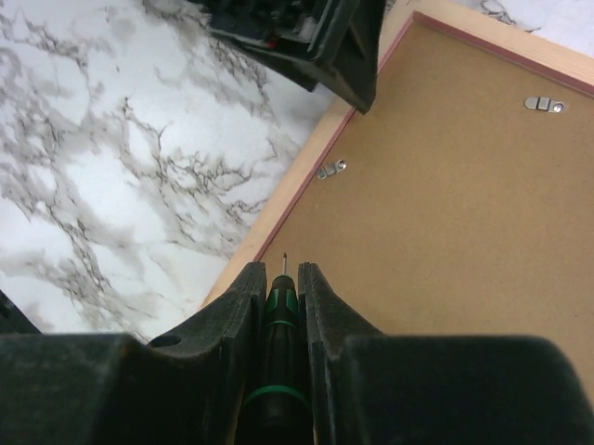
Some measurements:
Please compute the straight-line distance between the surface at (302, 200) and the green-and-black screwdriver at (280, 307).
0.156 metres
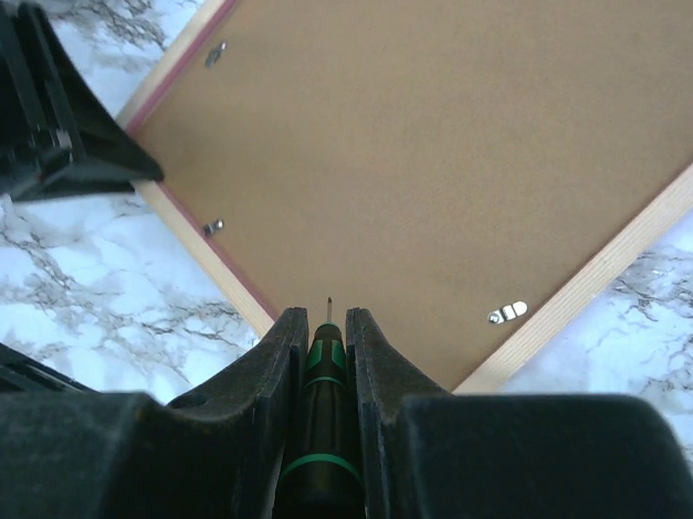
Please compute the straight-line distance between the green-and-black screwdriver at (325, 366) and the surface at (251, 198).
0.216 metres
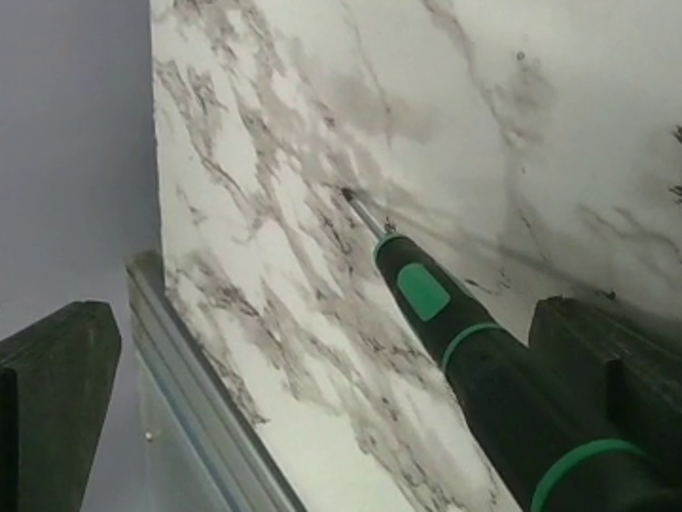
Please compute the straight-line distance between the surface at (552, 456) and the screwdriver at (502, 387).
0.016 metres
